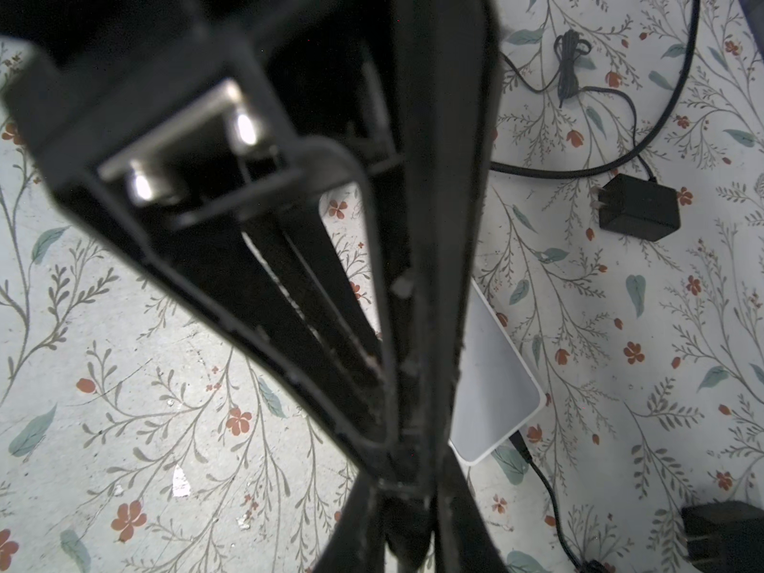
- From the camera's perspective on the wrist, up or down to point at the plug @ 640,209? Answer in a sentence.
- Going by the hand-eye camera, the hand must shift toward the plug @ 640,209 up.
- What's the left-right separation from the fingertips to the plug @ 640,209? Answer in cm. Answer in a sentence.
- In the left-right direction, the plug @ 640,209 is displaced from the claw by 17.4 cm to the right.
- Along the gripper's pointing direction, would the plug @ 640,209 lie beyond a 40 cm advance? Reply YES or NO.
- NO.
